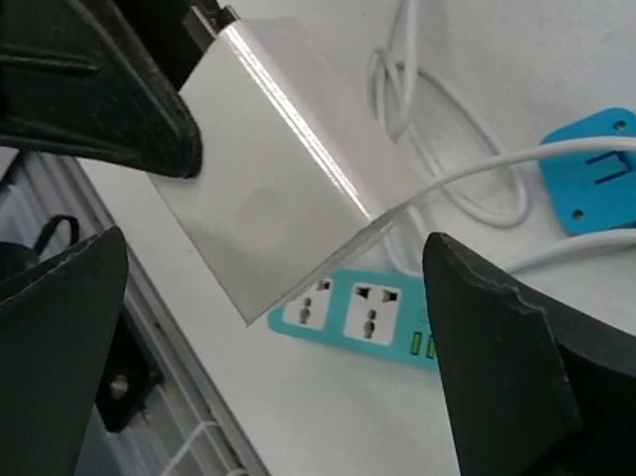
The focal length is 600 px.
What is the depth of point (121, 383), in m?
0.508
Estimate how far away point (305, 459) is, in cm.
38.6
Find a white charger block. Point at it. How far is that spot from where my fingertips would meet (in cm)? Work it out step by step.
Where the fingertips would meet: pixel (274, 246), depth ≈ 14.9 cm
White charger block: pixel (301, 185), depth ≈ 13.0 cm
Ahead = object depth - fingertip depth = 13.0 - 14.9 = -1.9 cm
Right of the fingertips ≈ 0.7 cm
Down from the fingertips ≈ -1.5 cm
Total distance = √(ahead² + right² + down²) = √((-1.9)² + 0.7² + (-1.5)²) = 2.5 cm
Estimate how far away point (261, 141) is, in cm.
13.3
